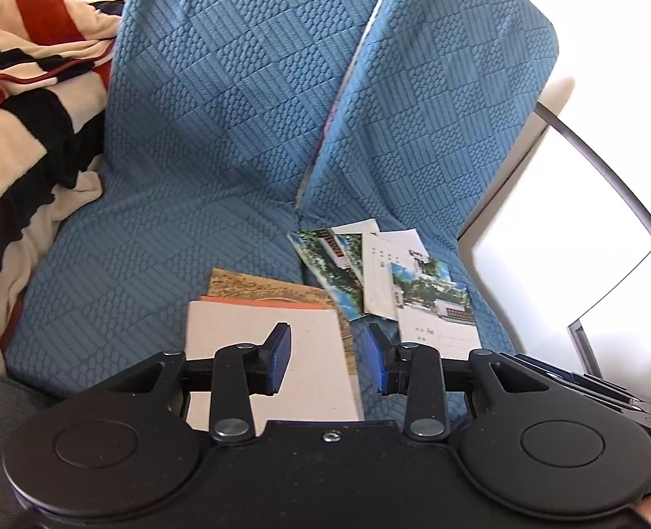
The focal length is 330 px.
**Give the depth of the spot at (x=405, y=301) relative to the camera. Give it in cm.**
Around 52.1 centimetres.

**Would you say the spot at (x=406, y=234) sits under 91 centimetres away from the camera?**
Yes.

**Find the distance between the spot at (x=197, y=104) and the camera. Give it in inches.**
Around 17.5 inches.

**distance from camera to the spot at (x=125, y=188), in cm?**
Around 46.3 centimetres.

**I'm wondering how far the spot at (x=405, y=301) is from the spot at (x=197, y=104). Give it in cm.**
Around 45.1 centimetres.

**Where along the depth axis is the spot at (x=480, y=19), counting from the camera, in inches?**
Around 14.9 inches.

